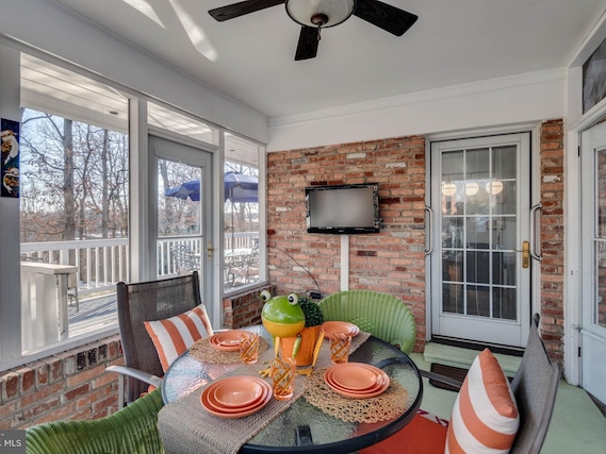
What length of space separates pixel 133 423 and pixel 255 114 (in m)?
3.35

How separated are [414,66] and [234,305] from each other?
2.77 meters

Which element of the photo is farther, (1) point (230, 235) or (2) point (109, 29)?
(1) point (230, 235)

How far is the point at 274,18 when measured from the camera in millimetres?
2031

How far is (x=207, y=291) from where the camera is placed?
3.30 metres

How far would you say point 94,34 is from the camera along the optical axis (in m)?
2.08

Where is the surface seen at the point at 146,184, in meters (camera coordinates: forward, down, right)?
(2.56, -0.34, -1.24)

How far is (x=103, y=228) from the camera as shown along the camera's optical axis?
254 cm

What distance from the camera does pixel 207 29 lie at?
7.05 ft

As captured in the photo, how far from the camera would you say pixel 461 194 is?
3.37 metres

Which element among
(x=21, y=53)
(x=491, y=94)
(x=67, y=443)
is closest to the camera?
(x=67, y=443)

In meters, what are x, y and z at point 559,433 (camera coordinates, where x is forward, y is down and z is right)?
(2.12, 1.30, 1.61)

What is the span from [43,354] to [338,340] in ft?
5.76

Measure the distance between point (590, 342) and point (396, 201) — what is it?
6.12ft

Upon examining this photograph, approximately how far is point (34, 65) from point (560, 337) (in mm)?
4428

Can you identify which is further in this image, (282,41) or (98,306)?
(98,306)

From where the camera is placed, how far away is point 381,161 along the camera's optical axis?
348cm

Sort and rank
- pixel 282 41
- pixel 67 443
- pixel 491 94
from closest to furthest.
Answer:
pixel 67 443 → pixel 282 41 → pixel 491 94

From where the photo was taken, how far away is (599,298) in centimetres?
244

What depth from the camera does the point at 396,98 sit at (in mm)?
3346

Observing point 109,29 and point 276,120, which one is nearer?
point 109,29

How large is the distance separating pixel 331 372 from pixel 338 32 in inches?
81.9

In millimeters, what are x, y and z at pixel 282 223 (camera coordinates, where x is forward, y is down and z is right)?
(4002, -38, -251)
